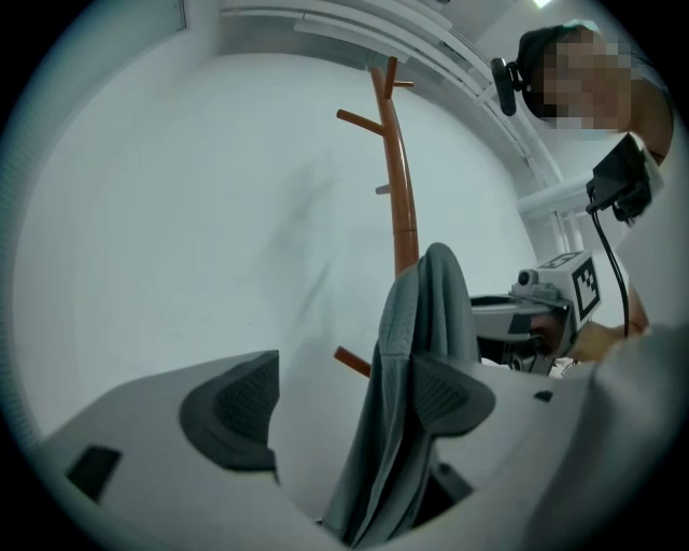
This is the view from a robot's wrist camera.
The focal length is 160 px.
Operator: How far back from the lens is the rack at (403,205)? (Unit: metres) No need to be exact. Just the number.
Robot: 0.16
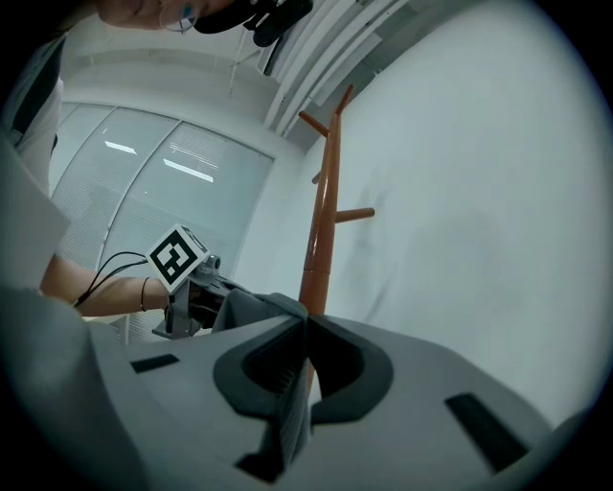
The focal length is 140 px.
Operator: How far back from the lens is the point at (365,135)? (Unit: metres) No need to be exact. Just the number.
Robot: 0.63
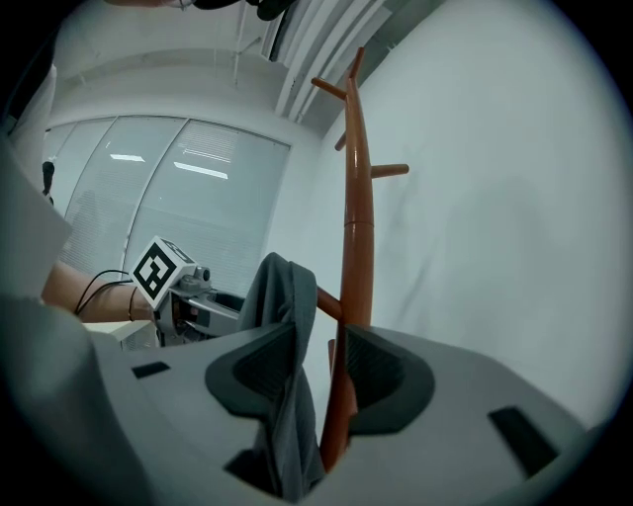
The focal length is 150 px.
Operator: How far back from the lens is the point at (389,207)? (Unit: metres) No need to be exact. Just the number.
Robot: 0.42
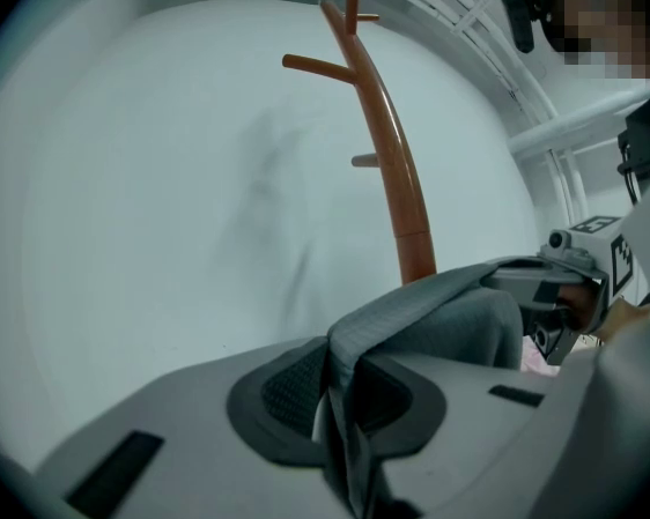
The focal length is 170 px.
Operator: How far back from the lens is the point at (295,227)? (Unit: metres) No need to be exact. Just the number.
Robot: 0.32
